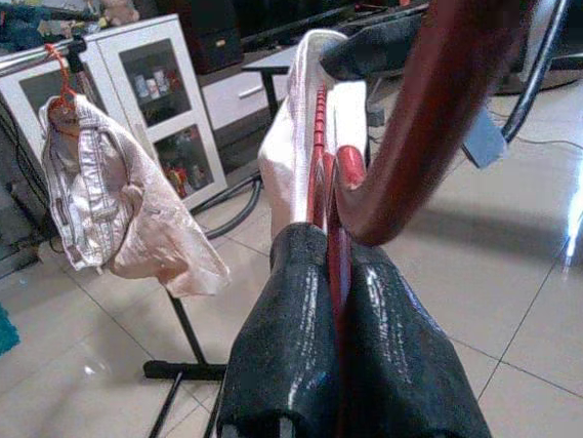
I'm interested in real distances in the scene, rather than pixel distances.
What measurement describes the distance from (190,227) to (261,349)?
72.2 cm

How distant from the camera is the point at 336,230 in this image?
8.5cm

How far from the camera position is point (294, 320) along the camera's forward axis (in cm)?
6.3

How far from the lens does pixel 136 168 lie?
730 mm

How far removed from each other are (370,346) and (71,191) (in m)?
0.835

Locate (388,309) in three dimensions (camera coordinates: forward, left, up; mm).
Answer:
(66, -15, -14)

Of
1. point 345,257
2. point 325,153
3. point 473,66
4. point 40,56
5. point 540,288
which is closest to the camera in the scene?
point 473,66

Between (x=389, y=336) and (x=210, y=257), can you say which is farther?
(x=210, y=257)

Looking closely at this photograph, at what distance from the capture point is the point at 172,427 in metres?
1.002

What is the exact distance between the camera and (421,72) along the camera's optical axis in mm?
55

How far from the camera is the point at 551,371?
3.245 feet

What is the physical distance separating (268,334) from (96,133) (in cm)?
75.7

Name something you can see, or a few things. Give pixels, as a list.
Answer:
- red hanger (445, 84)

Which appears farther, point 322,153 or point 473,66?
point 322,153

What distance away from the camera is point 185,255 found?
78.0 centimetres

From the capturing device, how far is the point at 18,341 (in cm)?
134.5

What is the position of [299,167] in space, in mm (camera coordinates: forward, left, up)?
(139, -3, 17)

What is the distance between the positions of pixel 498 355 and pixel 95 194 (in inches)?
39.25
